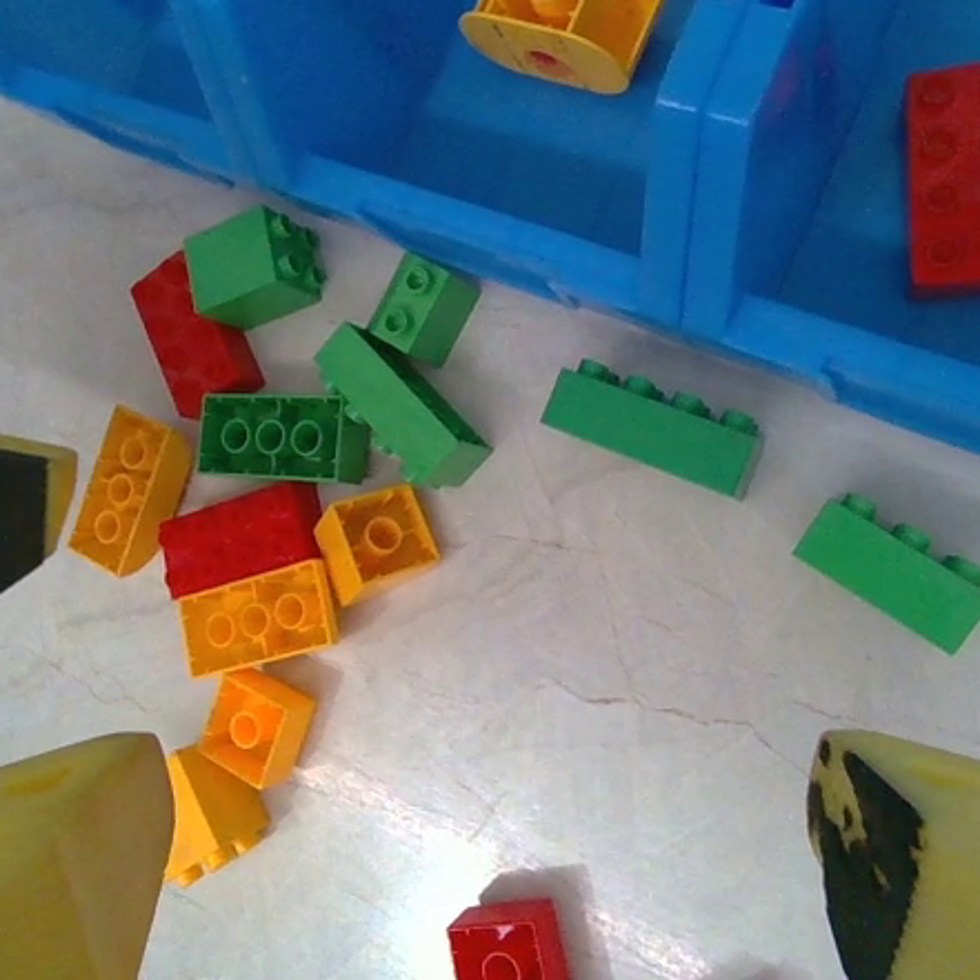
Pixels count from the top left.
Tell me which of the blue tray near column 718, row 203 and the green brick near column 881, row 563 is more distant from the lens.
The green brick
check: width of the green brick near column 881, row 563 < 5cm? Answer yes or no.
Yes
What distance separates the blue tray near column 718, row 203 from the green brick near column 881, row 563? Give it in centimeters.
10.9cm
